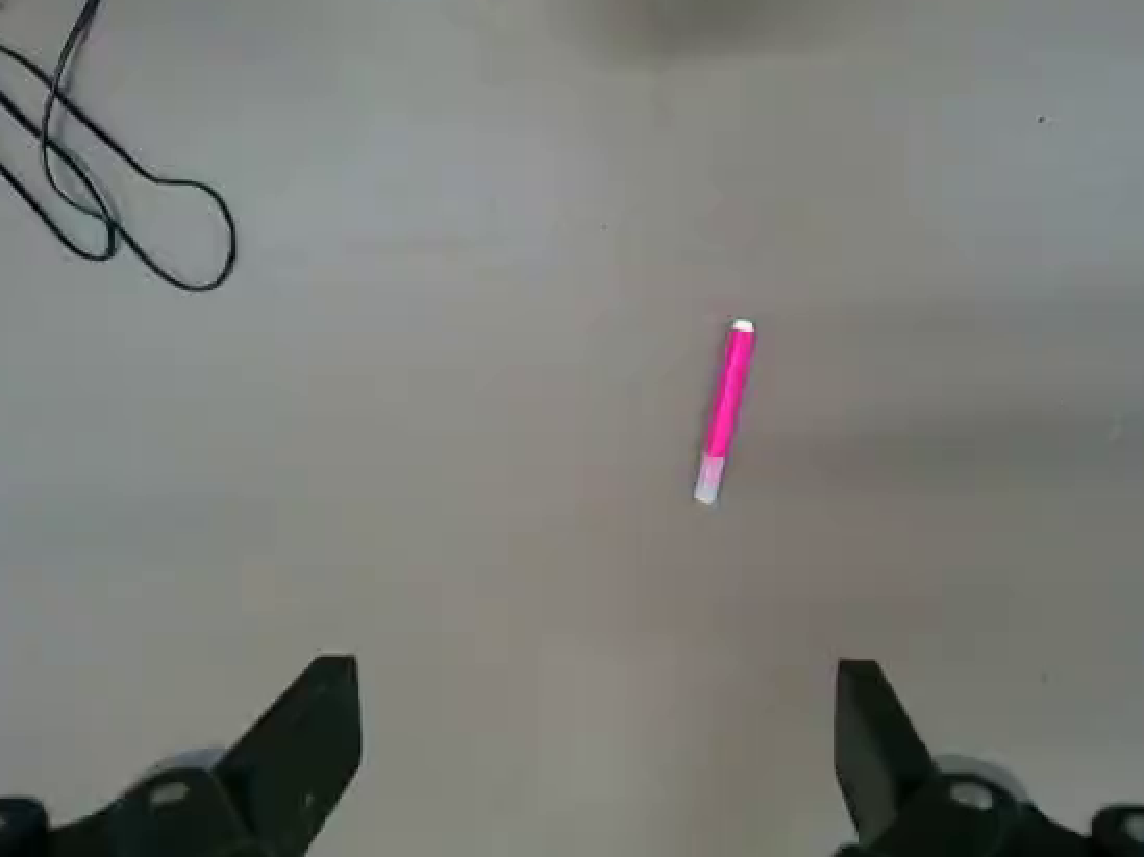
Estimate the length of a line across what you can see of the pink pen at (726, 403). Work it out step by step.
Actual size ≈ 13.2 cm
Edge pixels: (705, 503), (745, 322)
Apparent size = √((745 - 705)² + (503 - 322)²) = 185 px
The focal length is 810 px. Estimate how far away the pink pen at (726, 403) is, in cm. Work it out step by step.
Depth = focal length × actual size / apparent size = 810 × 13.2 / 185 = 57.8 cm
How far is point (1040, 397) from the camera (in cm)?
56.6
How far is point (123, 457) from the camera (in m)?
0.603
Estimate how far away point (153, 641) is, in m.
0.629
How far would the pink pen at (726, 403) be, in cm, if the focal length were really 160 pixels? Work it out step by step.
Depth = focal length × actual size / apparent size = 160 × 13.2 / 185 = 11.4 cm
